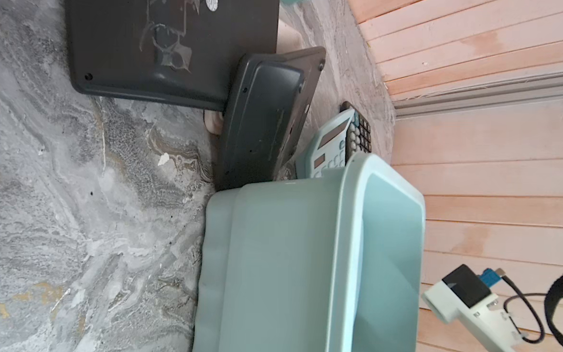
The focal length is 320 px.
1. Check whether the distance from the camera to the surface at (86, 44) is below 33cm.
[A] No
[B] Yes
[B] Yes
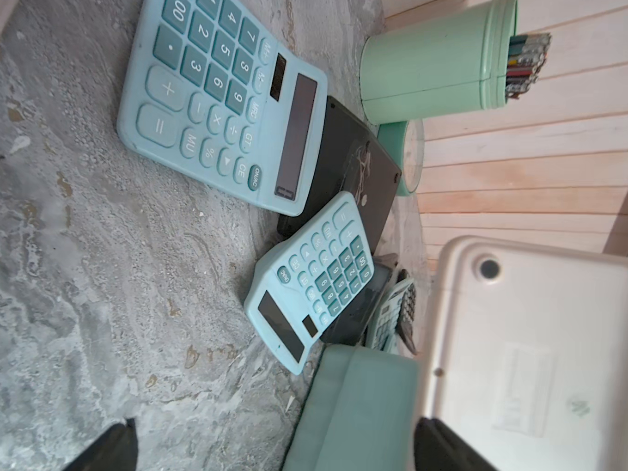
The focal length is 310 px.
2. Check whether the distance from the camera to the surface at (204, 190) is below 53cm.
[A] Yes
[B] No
[A] Yes
